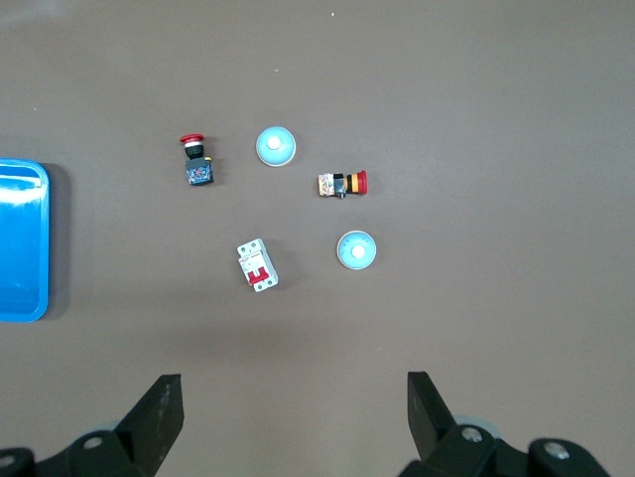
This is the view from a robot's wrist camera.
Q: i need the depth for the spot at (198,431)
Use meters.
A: Roughly 0.664 m.
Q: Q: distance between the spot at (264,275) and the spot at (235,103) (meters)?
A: Roughly 0.287 m.
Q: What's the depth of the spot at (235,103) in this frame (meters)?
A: Roughly 0.630 m.
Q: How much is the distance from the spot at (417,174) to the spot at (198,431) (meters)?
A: Roughly 0.578 m.
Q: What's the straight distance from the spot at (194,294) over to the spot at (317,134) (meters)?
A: Roughly 0.338 m.
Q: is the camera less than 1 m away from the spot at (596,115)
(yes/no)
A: Yes.
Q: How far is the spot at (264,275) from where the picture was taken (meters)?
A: Roughly 0.578 m.
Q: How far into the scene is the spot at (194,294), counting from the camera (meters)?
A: Roughly 0.649 m.
